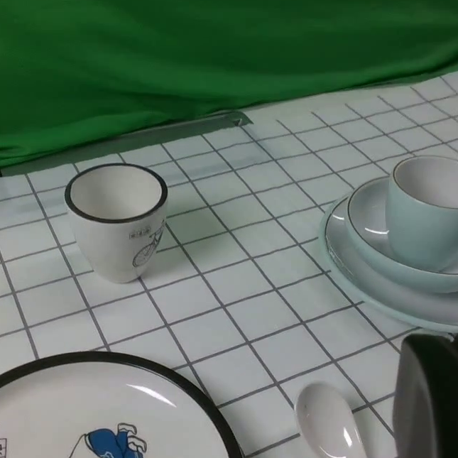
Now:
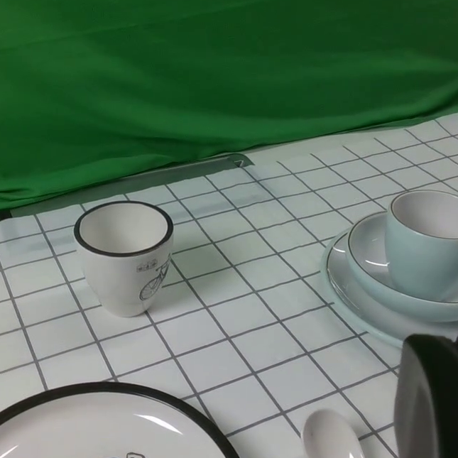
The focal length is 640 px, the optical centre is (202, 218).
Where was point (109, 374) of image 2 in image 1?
[101, 342]
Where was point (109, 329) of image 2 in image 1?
[102, 296]
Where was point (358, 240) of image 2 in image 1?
[358, 207]
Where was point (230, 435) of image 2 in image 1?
[222, 406]
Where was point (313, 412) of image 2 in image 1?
[307, 385]
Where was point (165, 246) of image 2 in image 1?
[159, 211]
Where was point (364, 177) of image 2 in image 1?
[366, 137]
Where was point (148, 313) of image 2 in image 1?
[141, 279]
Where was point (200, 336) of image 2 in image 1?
[194, 303]
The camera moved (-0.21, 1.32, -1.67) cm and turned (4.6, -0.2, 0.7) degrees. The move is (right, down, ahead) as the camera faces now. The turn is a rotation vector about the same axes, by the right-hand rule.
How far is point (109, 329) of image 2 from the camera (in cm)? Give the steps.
In image 1: (102, 296)
Lens distortion: small
With the camera's turn undone = (102, 296) rotated by (-4.6, 0.2, -0.7) degrees = (104, 350)
Shift in y = 350 - 329 = 21 px
Pixels from centre = 350 - 218 = 132 px
Depth = (focal length * move down - pixels from centre * move ahead) / shift = (640 * 1.32 - 132 * (-1.67)) / 21 = (844.8 - (-220.44)) / 21 = 1065.24 / 21 = 50.7 cm
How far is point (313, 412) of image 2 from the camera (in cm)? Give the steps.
In image 1: (307, 385)
Lens distortion: small
With the camera's turn undone = (307, 385) rotated by (-4.6, 0.2, -0.7) degrees = (314, 440)
Shift in y = 440 - 412 = 28 px
Pixels from centre = 440 - 218 = 222 px
Depth = (focal length * move down - pixels from centre * move ahead) / shift = (640 * 1.32 - 222 * (-1.67)) / 28 = (844.8 - (-370.74)) / 28 = 1215.54 / 28 = 43.4 cm
